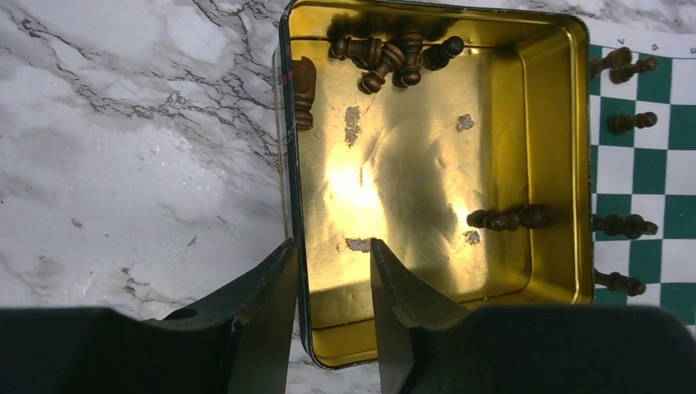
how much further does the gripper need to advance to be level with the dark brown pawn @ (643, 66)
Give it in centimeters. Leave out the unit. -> 15
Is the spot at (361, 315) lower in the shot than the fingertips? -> yes
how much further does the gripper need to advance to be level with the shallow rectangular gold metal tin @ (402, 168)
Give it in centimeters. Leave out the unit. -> 8
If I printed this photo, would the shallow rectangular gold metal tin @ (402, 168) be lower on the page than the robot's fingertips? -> no
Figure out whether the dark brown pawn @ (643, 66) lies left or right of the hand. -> right
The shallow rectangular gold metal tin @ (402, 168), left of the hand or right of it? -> right
